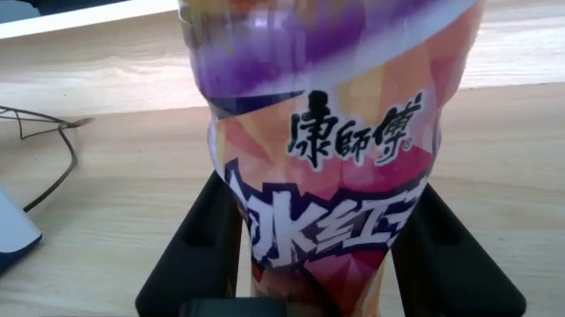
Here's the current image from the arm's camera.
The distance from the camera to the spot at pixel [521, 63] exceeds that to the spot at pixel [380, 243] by 284 mm.
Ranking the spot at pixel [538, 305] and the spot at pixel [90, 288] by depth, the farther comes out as the spot at pixel [90, 288].
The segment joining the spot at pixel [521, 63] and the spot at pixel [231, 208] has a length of 422 mm.
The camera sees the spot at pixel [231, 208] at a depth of 92 mm.
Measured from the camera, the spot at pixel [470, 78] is 387 mm away.
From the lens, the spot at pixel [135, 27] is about 472 mm away.
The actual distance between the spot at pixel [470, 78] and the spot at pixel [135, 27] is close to 474 mm.
